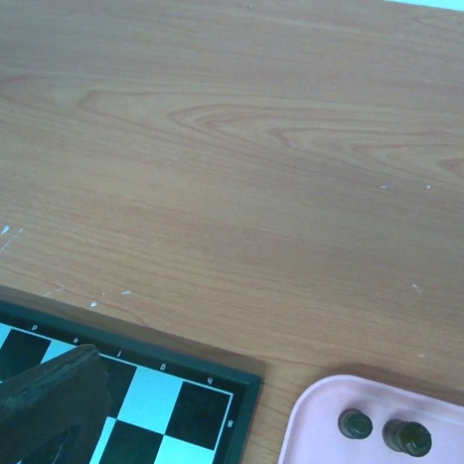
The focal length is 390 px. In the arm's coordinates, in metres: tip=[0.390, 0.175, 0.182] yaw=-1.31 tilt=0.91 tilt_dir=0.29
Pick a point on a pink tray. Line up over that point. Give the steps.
Pink tray: at (315, 451)
Spot straight below the gripper: (307, 407)
Offset right in the picture ≈ 0.004 m
Offset up in the picture ≈ -0.025 m
Picture right, in the arm's axes = (cos(yaw), sin(yaw)) = (cos(-1.31), sin(-1.31)) = (0.258, -0.966)
Picture up, in the arm's axes = (-sin(yaw), cos(yaw)) = (0.966, 0.258)
Move = offset right · picture right + offset up · picture up = 0.004 · (0.258, -0.966) + (-0.025) · (0.966, 0.258) = (-0.023, -0.010) m
Target = tip + move = (0.390, 0.175) + (-0.023, -0.010) = (0.367, 0.165) m
Length of the move = √((-0.023)² + (-0.010)²) = 0.025 m
Lined up before moving (within 0.02 m)? 0.025 ≥ 0.02, so no
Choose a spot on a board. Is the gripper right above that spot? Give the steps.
Board: at (181, 412)
Spot straight below the gripper: (307, 407)
Offset right in the picture ≈ -0.077 m
Offset up in the picture ≈ -0.004 m
Picture right, in the arm's axes = (cos(yaw), sin(yaw)) = (cos(-1.31), sin(-1.31)) = (0.258, -0.966)
Picture up, in the arm's axes = (-sin(yaw), cos(yaw)) = (0.966, 0.258)
Move = offset right · picture right + offset up · picture up = -0.077 · (0.258, -0.966) + (-0.004) · (0.966, 0.258) = (-0.024, 0.073) m
Target = tip + move = (0.390, 0.175) + (-0.024, 0.073) = (0.366, 0.248) m
Length of the move = √((-0.024)² + 0.073²) = 0.077 m
Lined up (within 0.02 m)? 0.077 ≥ 0.02, so no
